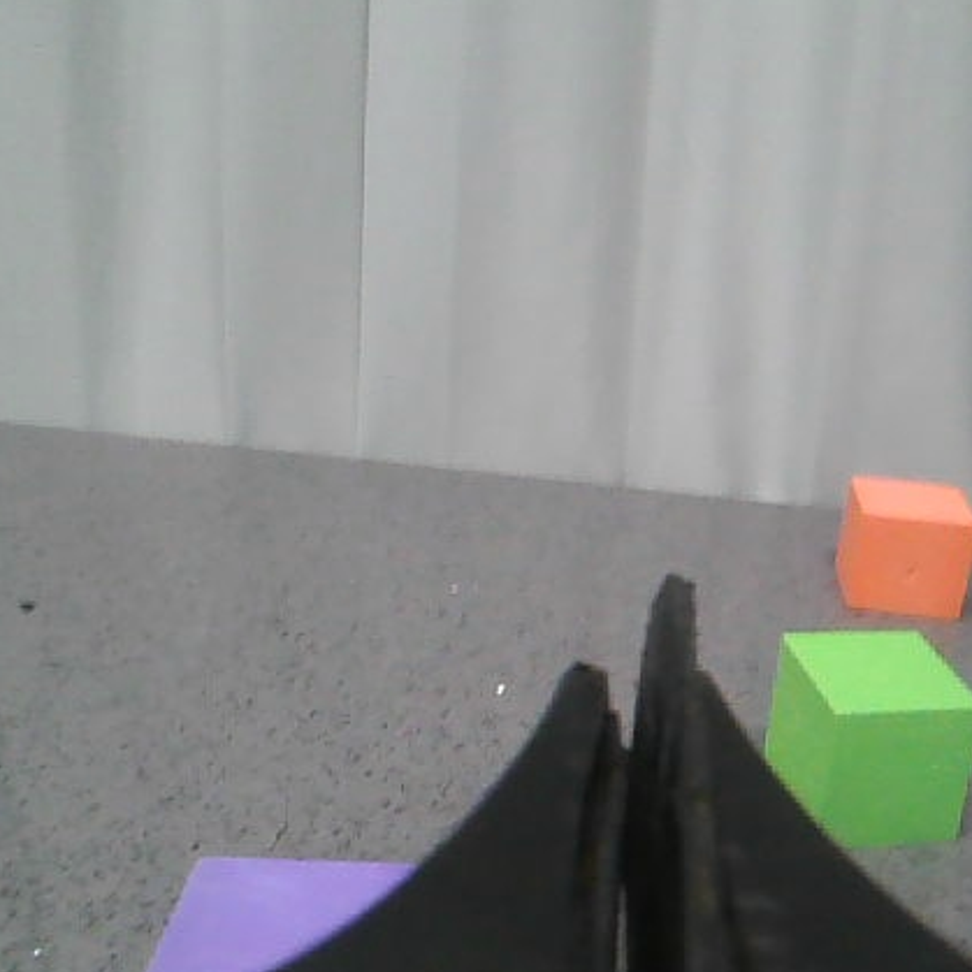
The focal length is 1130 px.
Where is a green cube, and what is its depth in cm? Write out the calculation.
Position in the image: (875, 722)
Edges: (874, 632), (874, 845)
Size in the image = 845 - 632 = 213 px
True size ≈ 8.4 cm
Depth = focal length * true size / size in the image = 1130 * 8.4 / 213 = 44.6 cm
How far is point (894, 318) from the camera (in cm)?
73.2
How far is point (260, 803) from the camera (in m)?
0.432
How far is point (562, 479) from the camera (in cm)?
77.8
